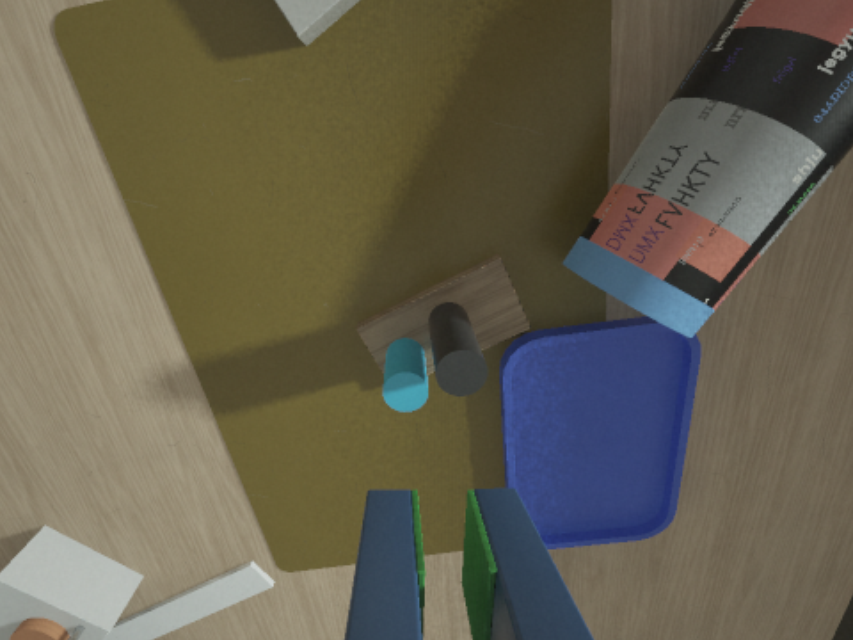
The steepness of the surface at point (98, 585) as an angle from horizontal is 90 degrees.
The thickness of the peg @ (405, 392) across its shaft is 0.9 inches.
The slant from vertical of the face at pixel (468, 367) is 90 degrees.
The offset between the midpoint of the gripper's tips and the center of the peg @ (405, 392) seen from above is 1.6 inches.
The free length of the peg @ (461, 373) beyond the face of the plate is 2.5 inches.
